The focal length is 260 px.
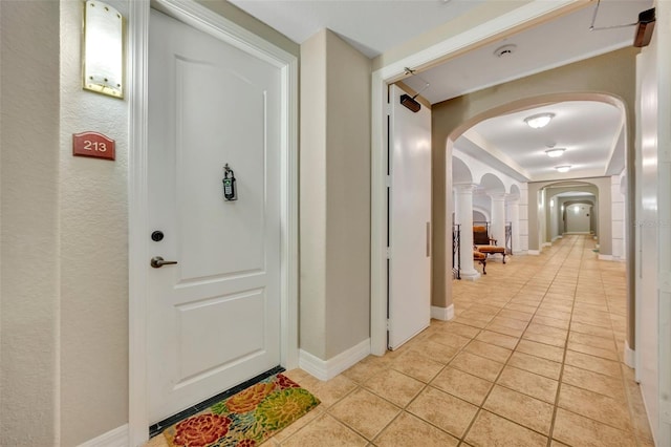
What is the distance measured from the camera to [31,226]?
1134 mm

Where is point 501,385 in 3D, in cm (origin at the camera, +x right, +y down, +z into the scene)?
(117, 114, 186)

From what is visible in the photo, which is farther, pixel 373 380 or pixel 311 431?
pixel 373 380

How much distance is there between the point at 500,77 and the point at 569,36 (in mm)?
625

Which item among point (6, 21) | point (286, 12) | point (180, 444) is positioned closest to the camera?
point (6, 21)

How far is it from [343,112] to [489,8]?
1.16 m

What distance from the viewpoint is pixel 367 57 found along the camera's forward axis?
2.35 meters

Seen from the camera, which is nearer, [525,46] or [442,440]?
[442,440]

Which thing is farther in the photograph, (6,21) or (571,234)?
(571,234)

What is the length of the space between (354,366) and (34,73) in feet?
8.30

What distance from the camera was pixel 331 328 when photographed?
6.57 ft

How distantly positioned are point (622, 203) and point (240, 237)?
10494 millimetres

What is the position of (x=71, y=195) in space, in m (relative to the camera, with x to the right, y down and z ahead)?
(-1.20, -0.13, 1.20)

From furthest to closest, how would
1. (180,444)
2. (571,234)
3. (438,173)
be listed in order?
(571,234), (438,173), (180,444)

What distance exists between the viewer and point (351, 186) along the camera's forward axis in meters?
2.17

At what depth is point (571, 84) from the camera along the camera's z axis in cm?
245

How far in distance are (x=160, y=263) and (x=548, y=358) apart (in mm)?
3046

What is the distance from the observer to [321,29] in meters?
1.97

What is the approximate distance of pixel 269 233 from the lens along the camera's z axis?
79.7 inches

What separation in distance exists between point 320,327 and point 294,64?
6.77 ft

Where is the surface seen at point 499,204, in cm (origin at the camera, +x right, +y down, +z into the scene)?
(511, -60, 820)

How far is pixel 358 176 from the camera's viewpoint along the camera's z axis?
2.23 meters

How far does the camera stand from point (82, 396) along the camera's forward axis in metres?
1.24
